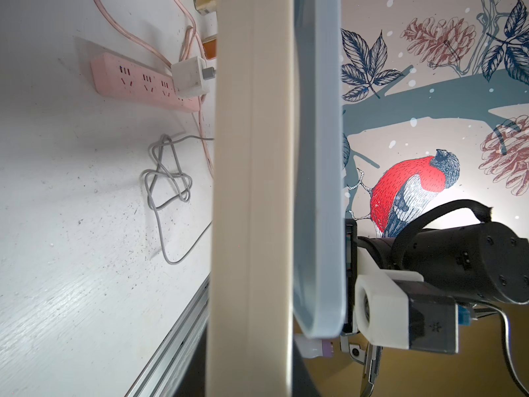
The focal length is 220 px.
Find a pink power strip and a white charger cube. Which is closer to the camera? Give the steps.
Pink power strip: at (138, 85), depth ≈ 32.3 cm
White charger cube: at (189, 76), depth ≈ 39.1 cm
Depths: 32.3 < 39.1
Answer: pink power strip
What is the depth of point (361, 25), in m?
0.645
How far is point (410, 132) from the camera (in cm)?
67.9
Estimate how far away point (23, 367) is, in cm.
20.2
